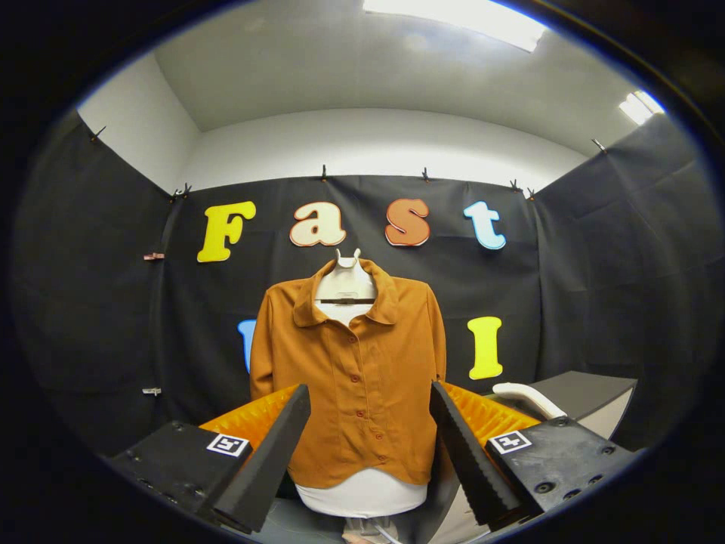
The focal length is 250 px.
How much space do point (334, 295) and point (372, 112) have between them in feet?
5.878

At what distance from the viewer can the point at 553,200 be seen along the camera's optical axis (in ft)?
3.461

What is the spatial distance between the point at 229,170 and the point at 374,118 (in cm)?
112.3

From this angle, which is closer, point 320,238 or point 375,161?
point 320,238

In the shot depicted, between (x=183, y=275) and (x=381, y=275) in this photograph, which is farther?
(x=183, y=275)

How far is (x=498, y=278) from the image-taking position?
1.046 meters

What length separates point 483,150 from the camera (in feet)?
4.832

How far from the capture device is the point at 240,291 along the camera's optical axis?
89.2 cm

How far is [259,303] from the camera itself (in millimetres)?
890

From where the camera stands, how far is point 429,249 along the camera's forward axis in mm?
1056

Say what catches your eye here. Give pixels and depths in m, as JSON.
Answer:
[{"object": "orange-brown button shirt", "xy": [354, 378], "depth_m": 0.478}, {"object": "white mannequin torso", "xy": [345, 285], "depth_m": 0.568}, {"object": "garment steamer", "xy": [528, 398], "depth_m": 0.415}]

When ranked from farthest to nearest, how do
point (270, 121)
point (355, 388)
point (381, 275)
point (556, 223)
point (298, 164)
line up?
point (270, 121) → point (298, 164) → point (556, 223) → point (381, 275) → point (355, 388)

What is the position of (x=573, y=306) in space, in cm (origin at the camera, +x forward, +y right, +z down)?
(86.8, 102.6, 17.8)

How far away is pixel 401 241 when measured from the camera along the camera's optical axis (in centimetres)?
105.1

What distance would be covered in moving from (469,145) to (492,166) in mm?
261

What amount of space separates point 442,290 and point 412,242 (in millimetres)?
269

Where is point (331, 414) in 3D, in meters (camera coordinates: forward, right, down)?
(0.446, -0.069, 0.349)

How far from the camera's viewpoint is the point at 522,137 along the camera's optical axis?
1.634m
